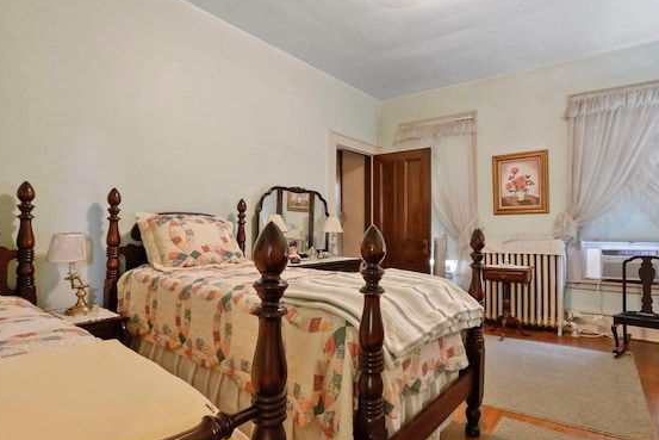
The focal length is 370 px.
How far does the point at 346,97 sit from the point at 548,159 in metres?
2.47

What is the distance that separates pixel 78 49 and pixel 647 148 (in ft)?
15.7

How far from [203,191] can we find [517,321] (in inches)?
134

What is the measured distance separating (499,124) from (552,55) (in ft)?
2.76

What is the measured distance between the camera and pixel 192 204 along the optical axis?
3092 millimetres

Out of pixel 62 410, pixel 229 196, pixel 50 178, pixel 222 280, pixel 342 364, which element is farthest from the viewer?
pixel 229 196

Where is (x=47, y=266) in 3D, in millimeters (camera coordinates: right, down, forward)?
(-1760, 293, 2376)

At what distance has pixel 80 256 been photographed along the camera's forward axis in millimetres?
2126

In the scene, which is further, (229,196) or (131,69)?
(229,196)

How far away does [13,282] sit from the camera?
87.7 inches

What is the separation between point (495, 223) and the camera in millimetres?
4335

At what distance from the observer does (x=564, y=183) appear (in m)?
3.90

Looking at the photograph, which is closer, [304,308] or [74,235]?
[304,308]

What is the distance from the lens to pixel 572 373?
8.84 feet

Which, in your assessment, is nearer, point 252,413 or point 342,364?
point 252,413

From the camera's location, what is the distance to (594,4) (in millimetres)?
2908

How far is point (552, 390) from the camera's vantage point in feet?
7.98

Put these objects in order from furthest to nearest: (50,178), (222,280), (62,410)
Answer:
(50,178) → (222,280) → (62,410)

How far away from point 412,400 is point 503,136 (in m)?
3.72

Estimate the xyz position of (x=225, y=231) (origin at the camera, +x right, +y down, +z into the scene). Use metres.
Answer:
(-0.79, 0.09, 2.87)

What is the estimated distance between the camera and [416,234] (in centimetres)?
451

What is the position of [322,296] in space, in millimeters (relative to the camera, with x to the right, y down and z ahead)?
(-25, 285, 1371)

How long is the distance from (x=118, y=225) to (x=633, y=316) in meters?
4.07
